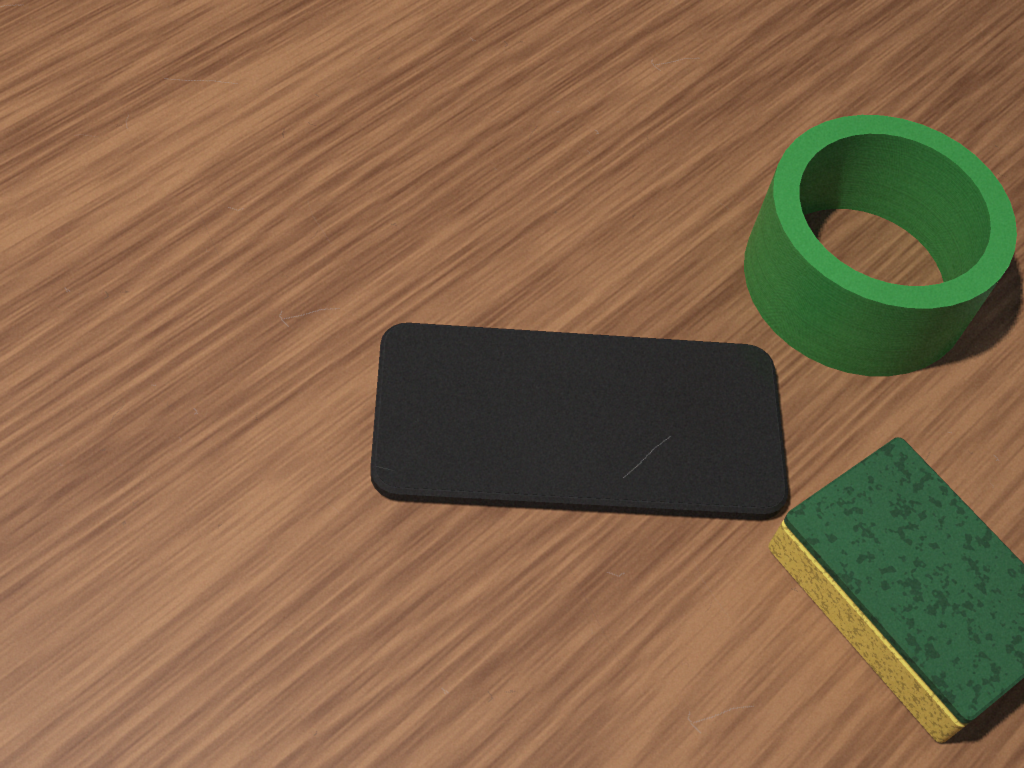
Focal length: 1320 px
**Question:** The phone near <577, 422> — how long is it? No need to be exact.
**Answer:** Approximately 155 millimeters.

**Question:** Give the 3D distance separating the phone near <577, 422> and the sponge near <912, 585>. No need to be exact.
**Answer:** Approximately 133 millimeters.

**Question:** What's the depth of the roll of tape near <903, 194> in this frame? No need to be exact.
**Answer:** Approximately 561 millimeters.

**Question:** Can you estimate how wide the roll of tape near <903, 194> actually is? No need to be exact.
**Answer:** Approximately 92 millimeters.

